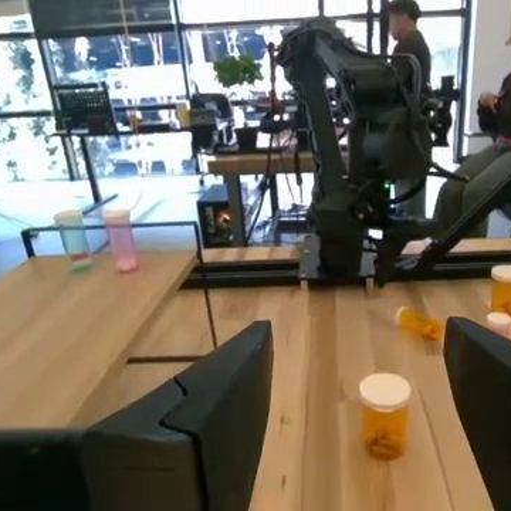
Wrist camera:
For the small orange bottle located at column 413, row 321 and the white cap located at column 385, row 389 to be equally far from the camera by moving only the white cap located at column 385, row 389, should the white cap located at column 385, row 389 go toward the camera or away from the camera? Away from the camera.
Is the white cap located at column 385, row 389 closest to the right or left edge of the photo? Right.
For someone facing the lens head-on, which arm, right or left, could reach the small orange bottle located at column 413, row 321 without crossing their body? Left.
